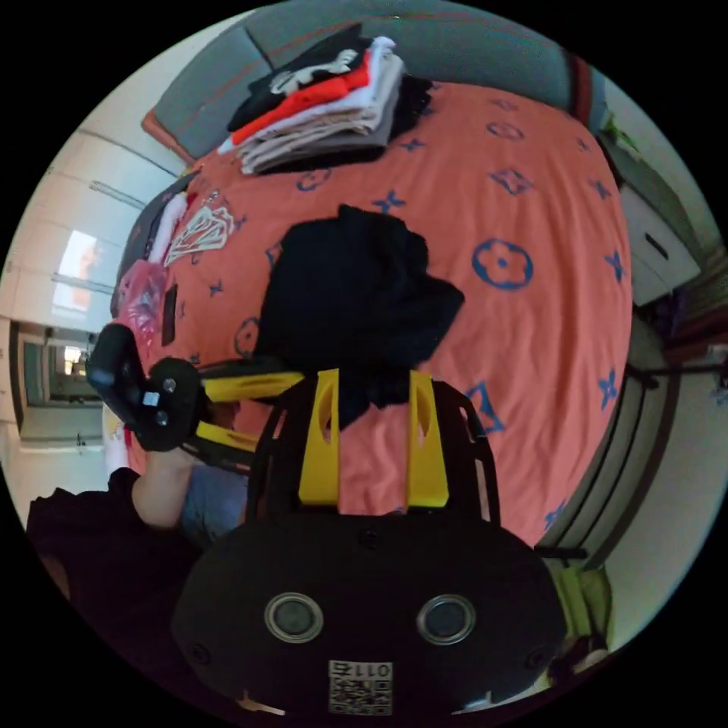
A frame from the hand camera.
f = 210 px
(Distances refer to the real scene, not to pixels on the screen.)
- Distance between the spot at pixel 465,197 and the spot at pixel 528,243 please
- roughly 4 in
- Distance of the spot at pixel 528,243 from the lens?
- roughly 7 in
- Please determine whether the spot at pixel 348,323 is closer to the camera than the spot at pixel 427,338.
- no
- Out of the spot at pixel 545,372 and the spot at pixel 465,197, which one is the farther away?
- the spot at pixel 465,197
